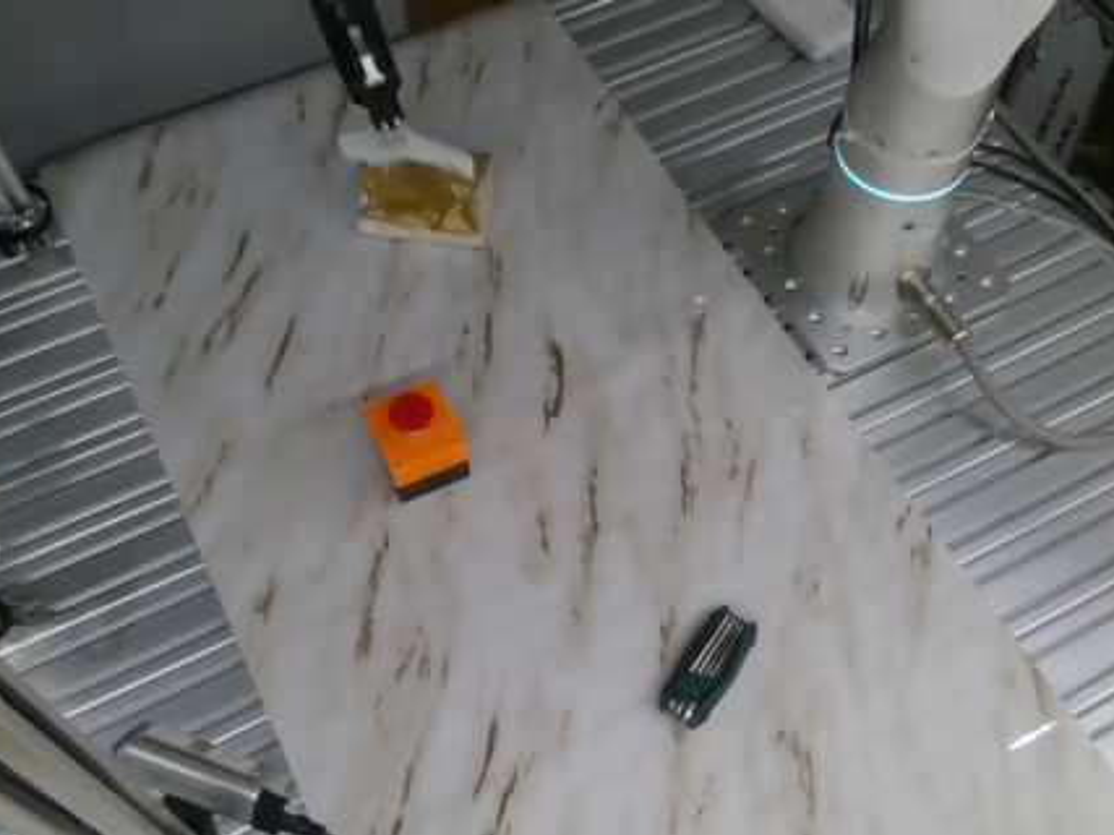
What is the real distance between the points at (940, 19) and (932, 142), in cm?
13.8
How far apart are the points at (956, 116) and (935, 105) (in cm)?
2.5
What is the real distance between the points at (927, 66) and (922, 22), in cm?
4.9
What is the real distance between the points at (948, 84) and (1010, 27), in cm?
6.7
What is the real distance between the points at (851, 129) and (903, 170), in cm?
6.0
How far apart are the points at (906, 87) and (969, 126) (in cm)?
8.0
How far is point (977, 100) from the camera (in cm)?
99.9
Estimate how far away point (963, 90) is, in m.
0.981
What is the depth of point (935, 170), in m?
1.063
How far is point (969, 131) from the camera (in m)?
1.036
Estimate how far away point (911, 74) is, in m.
0.971
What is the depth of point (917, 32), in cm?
92.6
